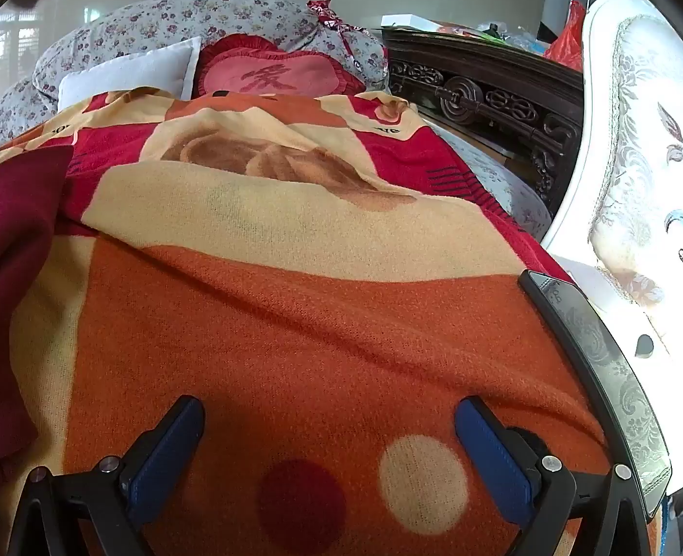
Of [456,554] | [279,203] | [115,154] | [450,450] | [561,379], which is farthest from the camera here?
[115,154]

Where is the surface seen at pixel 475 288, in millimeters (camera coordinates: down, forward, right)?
(4, 147, 71)

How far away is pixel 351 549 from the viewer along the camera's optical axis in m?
0.060

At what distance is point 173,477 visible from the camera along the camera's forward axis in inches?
2.48

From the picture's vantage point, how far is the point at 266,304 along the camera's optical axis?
4.49 inches

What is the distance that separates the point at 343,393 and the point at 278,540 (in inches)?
2.15

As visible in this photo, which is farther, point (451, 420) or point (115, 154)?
point (115, 154)

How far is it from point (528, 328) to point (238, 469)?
0.145m

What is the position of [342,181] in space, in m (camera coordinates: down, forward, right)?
(-0.084, 0.251, 0.002)

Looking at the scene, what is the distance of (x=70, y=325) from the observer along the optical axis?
86 millimetres

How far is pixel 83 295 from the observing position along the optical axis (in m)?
0.096

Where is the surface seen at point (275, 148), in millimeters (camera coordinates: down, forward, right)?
(-128, 268, -61)

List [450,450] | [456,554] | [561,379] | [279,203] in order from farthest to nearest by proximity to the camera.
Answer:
1. [279,203]
2. [561,379]
3. [450,450]
4. [456,554]

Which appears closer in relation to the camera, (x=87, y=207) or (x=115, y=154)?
(x=87, y=207)

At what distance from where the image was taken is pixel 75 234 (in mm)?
109

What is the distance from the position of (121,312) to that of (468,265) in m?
0.175

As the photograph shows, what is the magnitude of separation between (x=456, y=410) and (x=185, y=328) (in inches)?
4.23

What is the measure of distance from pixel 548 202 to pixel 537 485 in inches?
28.98

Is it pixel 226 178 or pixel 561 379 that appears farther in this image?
pixel 226 178

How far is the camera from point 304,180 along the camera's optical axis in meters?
0.238

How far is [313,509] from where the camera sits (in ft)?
0.227

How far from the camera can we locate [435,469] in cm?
8.1

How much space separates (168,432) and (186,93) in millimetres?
767
